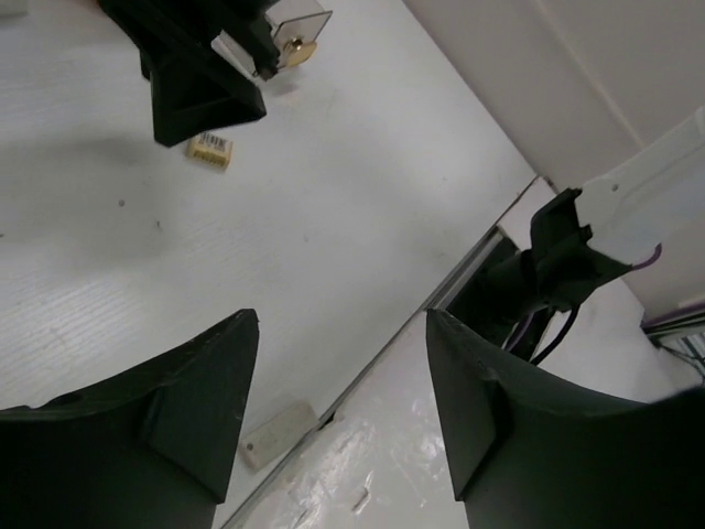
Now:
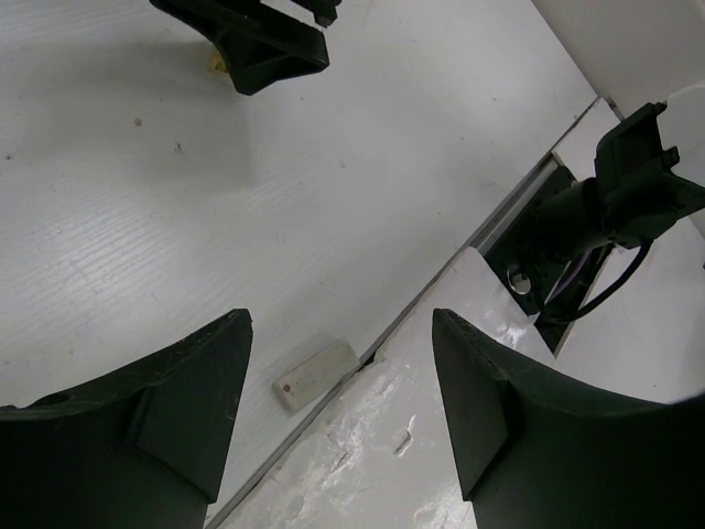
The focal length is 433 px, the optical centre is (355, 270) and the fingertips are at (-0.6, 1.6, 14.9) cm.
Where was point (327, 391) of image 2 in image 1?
[289, 450]
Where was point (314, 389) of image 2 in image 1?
[276, 447]
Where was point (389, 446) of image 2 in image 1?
[347, 504]
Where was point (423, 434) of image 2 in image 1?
[380, 491]
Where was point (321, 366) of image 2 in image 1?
[283, 425]
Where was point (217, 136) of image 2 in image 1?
[193, 214]
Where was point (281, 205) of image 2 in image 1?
[249, 276]
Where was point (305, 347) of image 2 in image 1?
[268, 408]
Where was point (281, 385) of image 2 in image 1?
[245, 444]
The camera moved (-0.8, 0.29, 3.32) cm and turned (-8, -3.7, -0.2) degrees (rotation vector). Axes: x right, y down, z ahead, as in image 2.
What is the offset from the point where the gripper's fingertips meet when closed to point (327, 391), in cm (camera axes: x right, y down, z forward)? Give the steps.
Match in image 1: (289, 450)
Lens distortion: small, but the point shifts too little to triangulate reliably
Depth ≈ 27.5 cm
Right of the camera = (x - centre x) · depth / focal length = (327 - 355) · 27.5 / 433 = -1.8 cm
Down from the camera = (y - centre y) · depth / focal length = (391 - 270) · 27.5 / 433 = 7.7 cm
From the fingertips = (right, down, depth) - fingertips = (-1.8, 7.7, 27.5) - (-0.6, 1.6, 14.9) = (-1.2, 6.1, 12.6) cm
If I closed now, would that point be between the fingertips? no
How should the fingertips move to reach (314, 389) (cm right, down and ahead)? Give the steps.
Match in image 1: (276, 447)
Lens distortion: small, but the point shifts too little to triangulate reliably
Depth ≈ 26.1 cm
Right of the camera = (x - centre x) · depth / focal length = (314 - 355) · 26.1 / 433 = -2.5 cm
Down from the camera = (y - centre y) · depth / focal length = (389 - 270) · 26.1 / 433 = 7.2 cm
From the fingertips = (right, down, depth) - fingertips = (-2.5, 7.2, 26.1) - (-0.6, 1.6, 14.9) = (-1.9, 5.6, 11.2) cm
If I closed now, would that point be between the fingertips? no
